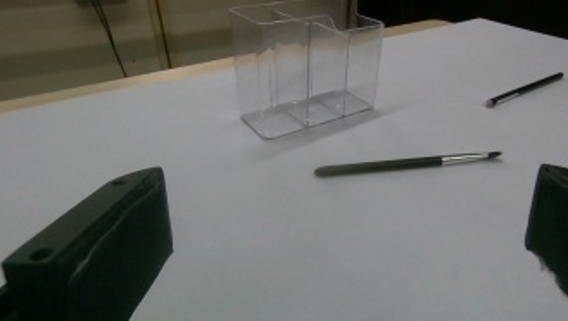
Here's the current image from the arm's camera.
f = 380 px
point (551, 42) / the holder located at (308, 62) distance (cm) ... 47.7
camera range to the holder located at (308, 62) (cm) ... 30.7
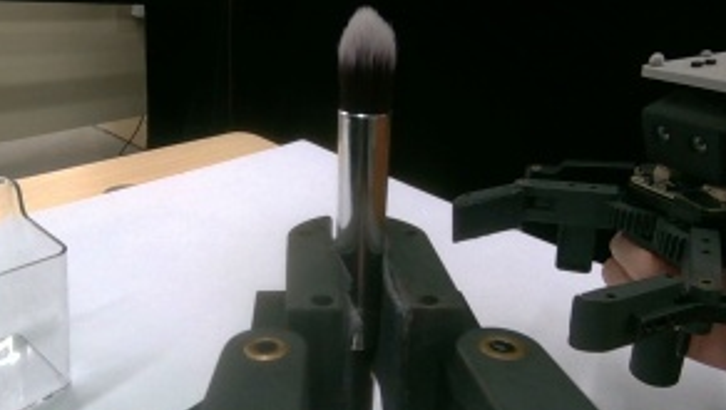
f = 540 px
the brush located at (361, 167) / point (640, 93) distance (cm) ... 105.1
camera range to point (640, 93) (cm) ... 100.4
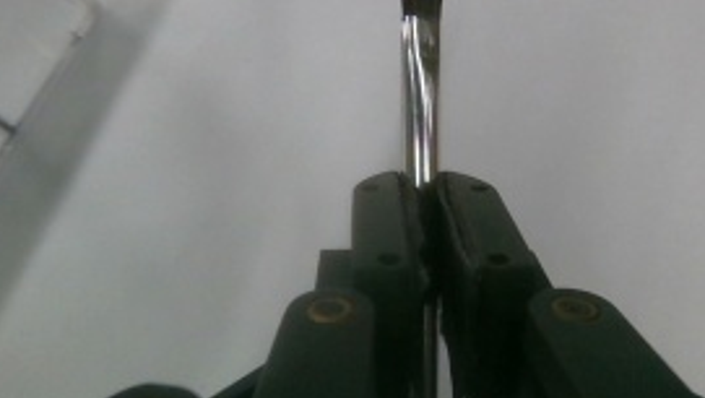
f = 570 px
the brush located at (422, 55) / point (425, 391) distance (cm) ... 7.2
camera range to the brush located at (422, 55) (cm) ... 12.6
